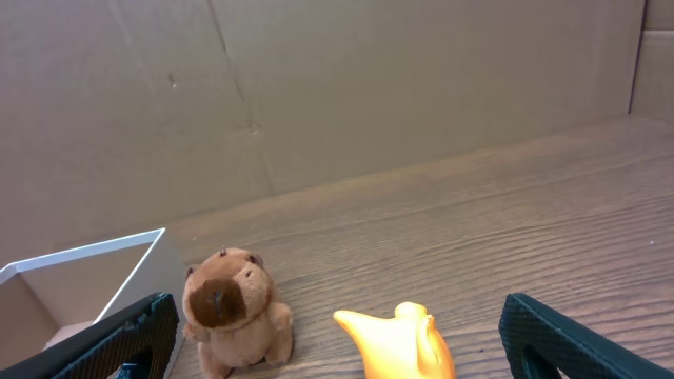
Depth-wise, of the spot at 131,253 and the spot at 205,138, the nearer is the spot at 131,253.
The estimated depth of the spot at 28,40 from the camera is 51.3 centimeters.
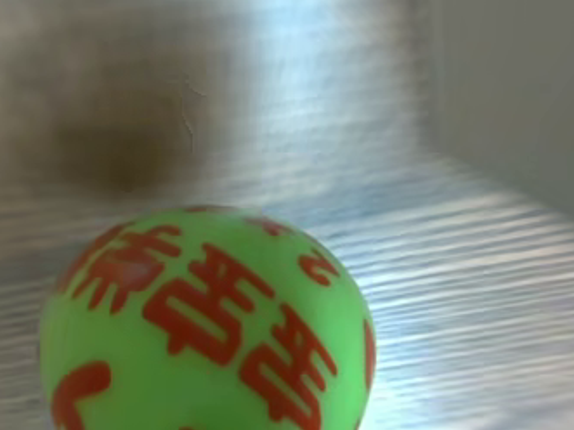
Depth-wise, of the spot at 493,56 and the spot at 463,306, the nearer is the spot at 493,56.
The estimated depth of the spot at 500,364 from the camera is 19.7 centimeters.
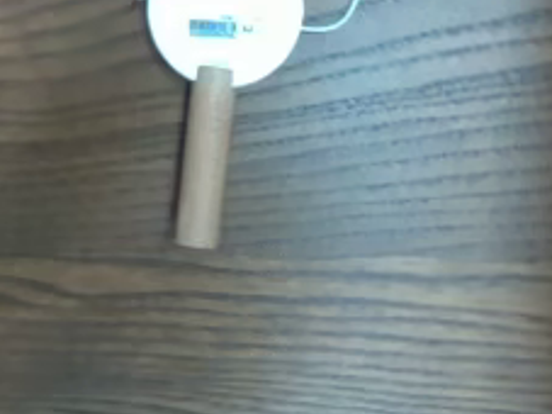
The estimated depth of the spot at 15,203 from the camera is 26.9 centimeters.
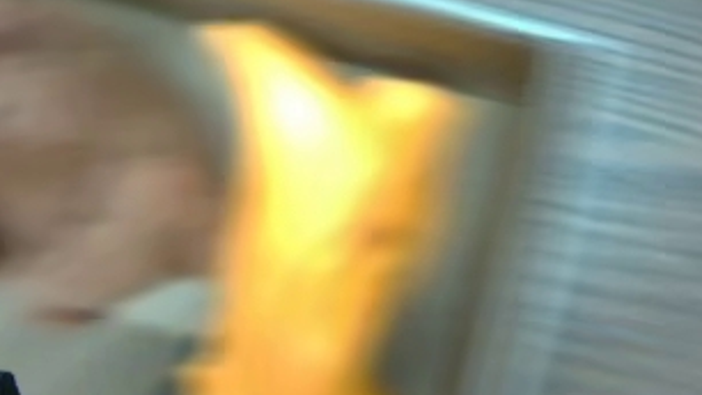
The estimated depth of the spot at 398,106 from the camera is 20.6 centimeters.
